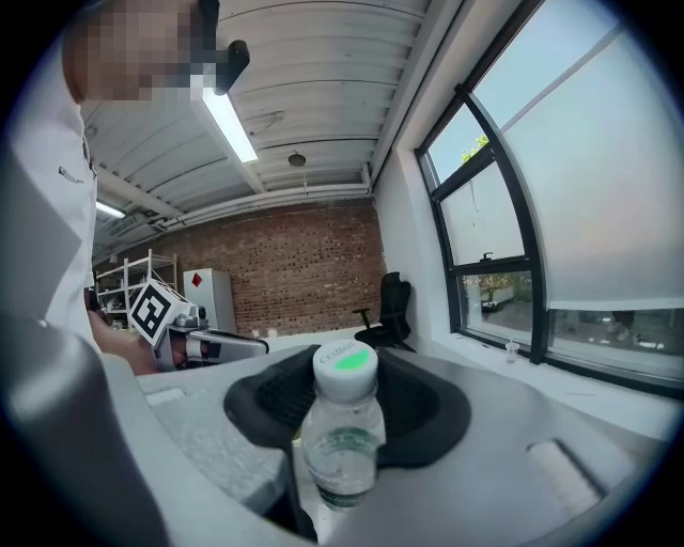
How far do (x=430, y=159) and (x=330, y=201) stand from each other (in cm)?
161.1

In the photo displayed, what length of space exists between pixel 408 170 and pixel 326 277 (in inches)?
71.76

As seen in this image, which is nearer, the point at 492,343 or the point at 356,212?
the point at 492,343

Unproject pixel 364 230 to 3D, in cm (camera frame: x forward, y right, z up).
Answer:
(259.9, 26.0, 66.6)

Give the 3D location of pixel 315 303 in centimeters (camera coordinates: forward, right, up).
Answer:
(243.8, -50.9, -50.6)

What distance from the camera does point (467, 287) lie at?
1.341m

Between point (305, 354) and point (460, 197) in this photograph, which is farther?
point (460, 197)

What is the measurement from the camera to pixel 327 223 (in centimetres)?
254.1

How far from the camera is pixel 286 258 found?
2.432 m

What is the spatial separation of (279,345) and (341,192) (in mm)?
2536

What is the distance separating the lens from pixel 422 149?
1526 mm

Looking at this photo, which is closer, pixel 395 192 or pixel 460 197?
pixel 460 197

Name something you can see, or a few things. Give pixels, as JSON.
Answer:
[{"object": "bottle", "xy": [342, 432]}]

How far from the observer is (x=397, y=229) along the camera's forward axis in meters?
2.022

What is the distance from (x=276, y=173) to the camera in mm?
2087

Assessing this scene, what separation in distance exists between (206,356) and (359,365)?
8.53 inches

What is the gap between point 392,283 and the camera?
1.936 metres

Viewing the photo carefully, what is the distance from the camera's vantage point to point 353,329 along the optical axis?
2.476 m
